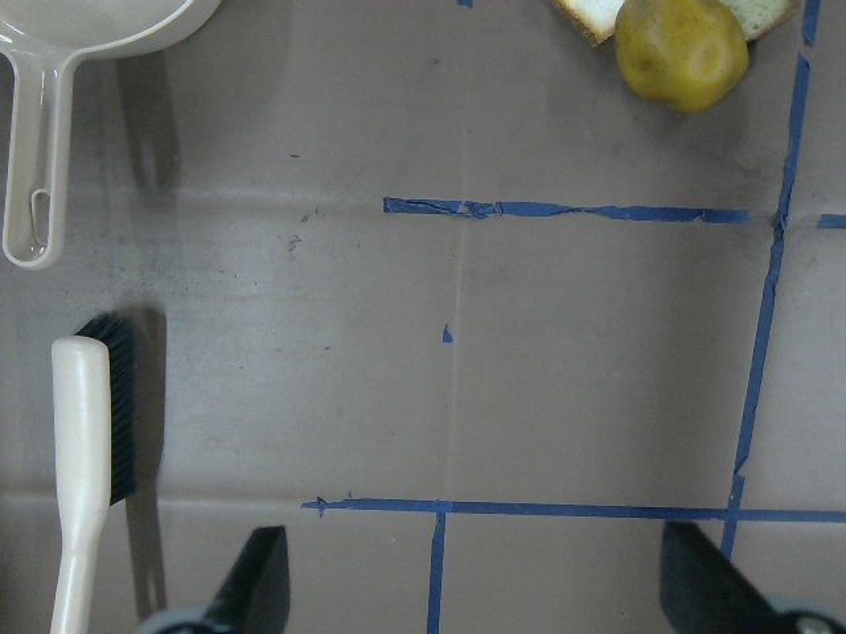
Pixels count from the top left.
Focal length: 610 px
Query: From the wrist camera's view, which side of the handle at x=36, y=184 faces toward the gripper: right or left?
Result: right
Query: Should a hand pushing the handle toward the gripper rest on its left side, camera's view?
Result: yes
